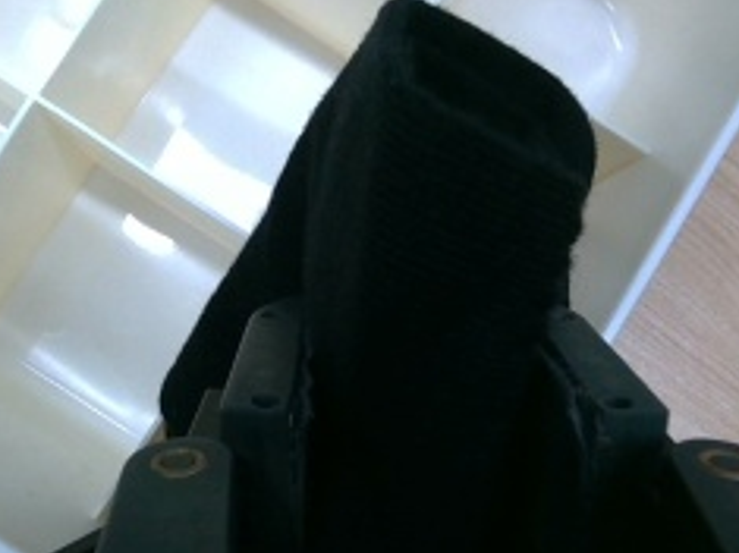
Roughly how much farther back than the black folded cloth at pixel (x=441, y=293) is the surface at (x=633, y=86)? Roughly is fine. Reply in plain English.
Looks like 12 cm.
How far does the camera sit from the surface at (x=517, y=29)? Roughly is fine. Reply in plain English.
Roughly 20 cm from the viewpoint.
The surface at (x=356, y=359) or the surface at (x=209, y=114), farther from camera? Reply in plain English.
The surface at (x=209, y=114), I'd say.
